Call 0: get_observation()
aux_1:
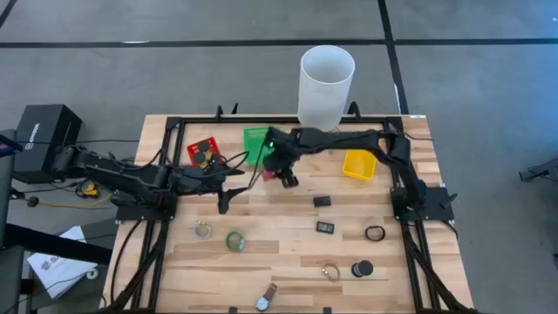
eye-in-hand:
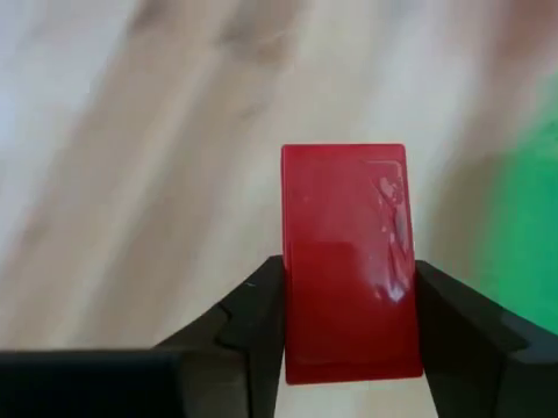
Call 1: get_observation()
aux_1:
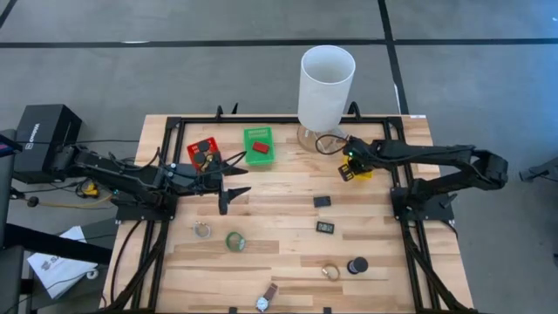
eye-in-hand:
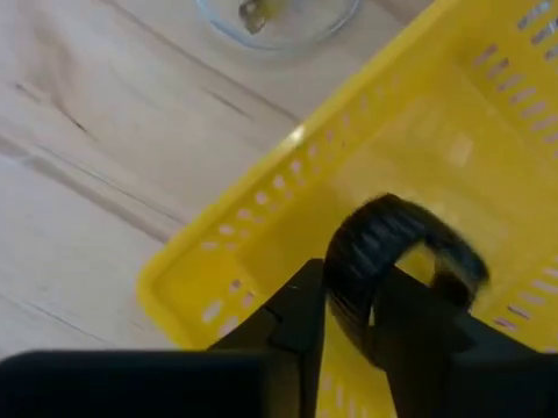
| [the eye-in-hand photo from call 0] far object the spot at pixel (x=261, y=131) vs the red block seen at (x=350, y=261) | The spot at pixel (x=261, y=131) |
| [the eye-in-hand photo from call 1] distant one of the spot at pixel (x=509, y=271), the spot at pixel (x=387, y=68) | The spot at pixel (x=509, y=271) |
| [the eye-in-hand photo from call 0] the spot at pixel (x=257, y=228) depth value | 18.5 centimeters |
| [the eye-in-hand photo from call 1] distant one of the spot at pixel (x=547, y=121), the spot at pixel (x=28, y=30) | The spot at pixel (x=28, y=30) |
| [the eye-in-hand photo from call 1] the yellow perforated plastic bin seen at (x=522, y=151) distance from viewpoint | 15.3 centimeters |
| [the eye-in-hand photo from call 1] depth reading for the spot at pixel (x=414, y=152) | 15.6 centimeters |
